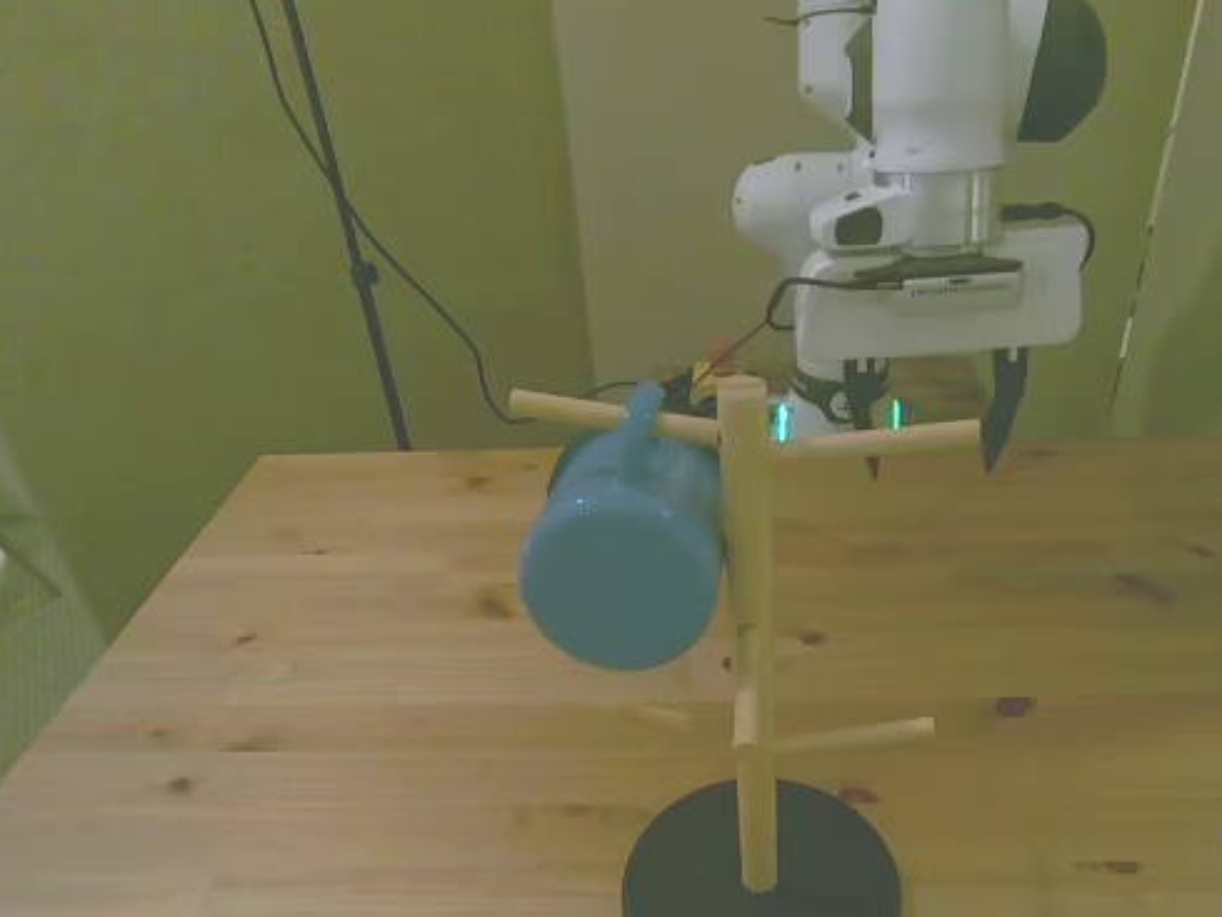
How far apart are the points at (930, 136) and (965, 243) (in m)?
0.07
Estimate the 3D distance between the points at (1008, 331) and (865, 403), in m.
0.11
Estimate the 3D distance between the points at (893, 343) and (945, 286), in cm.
5.2
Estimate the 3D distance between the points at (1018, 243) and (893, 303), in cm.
9.0
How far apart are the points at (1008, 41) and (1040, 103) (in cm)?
8.7
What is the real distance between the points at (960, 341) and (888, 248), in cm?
9.0
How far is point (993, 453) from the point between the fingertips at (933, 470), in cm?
4.6
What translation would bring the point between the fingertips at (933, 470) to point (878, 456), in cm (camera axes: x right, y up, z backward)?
-4.5, 1.0, 1.6
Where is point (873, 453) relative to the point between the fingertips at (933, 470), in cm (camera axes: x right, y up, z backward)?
-4.9, 1.2, 1.7
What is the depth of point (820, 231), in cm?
64.5
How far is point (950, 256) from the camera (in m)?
0.65
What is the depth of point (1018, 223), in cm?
66.9
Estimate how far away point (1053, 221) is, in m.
0.67
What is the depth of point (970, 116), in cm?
60.5
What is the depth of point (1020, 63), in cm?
66.3
